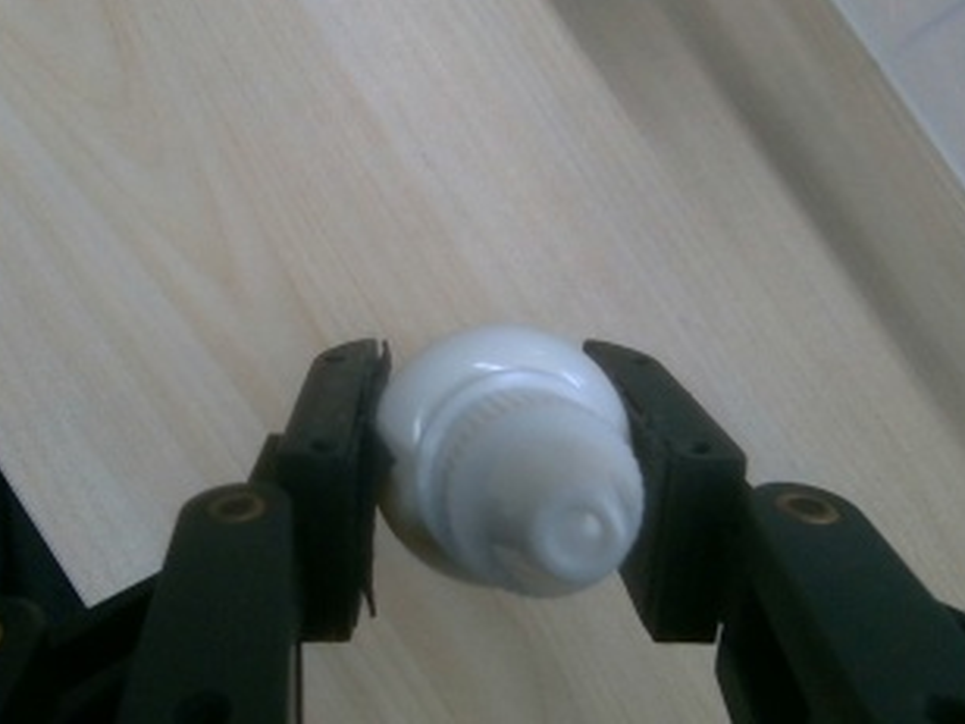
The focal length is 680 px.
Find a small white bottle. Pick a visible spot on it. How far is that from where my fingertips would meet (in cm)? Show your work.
Where the fingertips would meet: pixel (468, 400), depth ≈ 11.2 cm
Small white bottle: pixel (512, 496), depth ≈ 6.6 cm
Forward = object depth − fingertip depth = 6.6 − 11.2 = -4.6 cm
Right of the fingertips ≈ 0.1 cm
Down from the fingertips ≈ 0.6 cm
Distance = √(forward² + right² + down²) = √((-4.6)² + 0.1² + 0.6²) = 4.6 cm
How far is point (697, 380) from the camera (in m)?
0.153
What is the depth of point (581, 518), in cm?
6.4
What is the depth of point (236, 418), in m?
0.147
